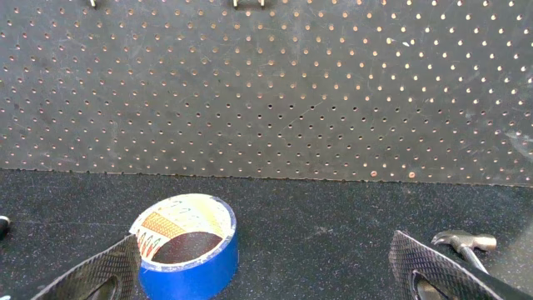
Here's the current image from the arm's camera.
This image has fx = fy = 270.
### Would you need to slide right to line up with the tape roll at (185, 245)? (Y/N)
N.

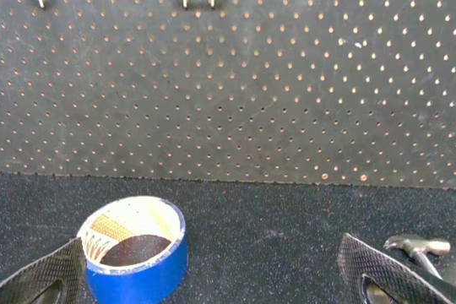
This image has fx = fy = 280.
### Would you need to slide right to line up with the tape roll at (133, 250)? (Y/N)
N.

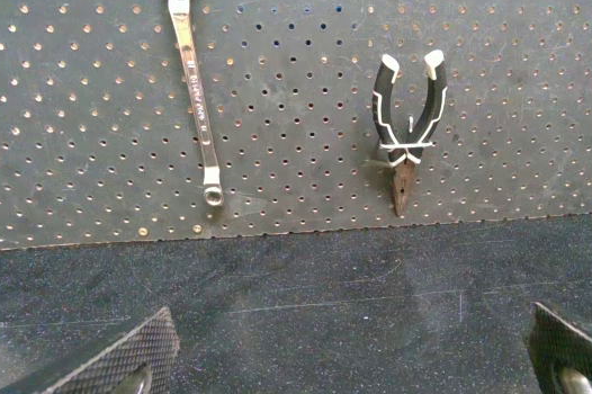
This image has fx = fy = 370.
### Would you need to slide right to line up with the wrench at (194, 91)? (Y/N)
N.

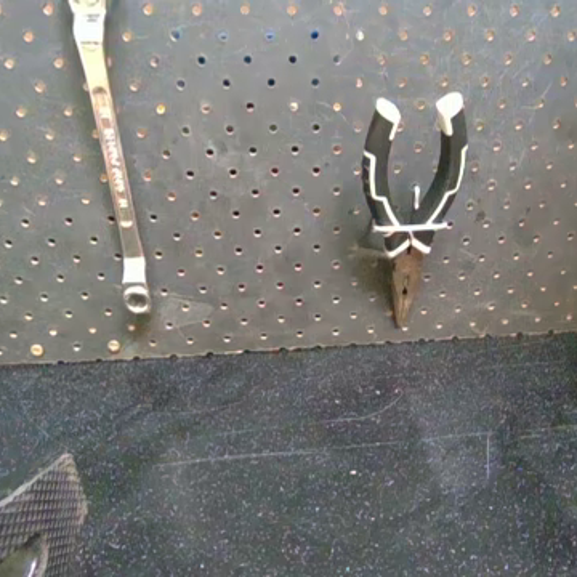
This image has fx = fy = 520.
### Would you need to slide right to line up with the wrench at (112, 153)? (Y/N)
N.

